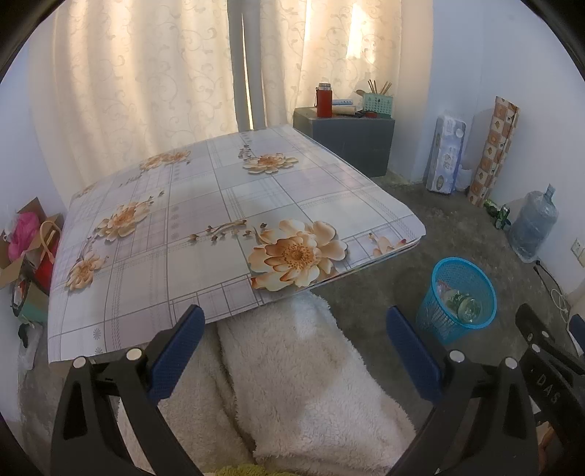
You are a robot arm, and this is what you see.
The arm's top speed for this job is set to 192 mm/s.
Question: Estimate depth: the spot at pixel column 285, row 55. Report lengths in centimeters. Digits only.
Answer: 81.8

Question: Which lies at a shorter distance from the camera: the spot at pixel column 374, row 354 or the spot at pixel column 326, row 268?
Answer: spot at pixel column 326, row 268

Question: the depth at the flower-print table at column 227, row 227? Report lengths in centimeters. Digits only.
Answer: 28.5

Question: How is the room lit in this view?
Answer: Daylight coming through the curtains

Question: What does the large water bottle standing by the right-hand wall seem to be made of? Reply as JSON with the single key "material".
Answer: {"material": "plastic"}

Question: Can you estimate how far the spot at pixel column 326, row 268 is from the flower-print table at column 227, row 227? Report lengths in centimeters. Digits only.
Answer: 14.0

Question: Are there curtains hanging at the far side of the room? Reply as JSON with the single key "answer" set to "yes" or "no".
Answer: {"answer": "yes"}

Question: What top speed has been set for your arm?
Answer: My arm's top speed is set to 192 mm/s.

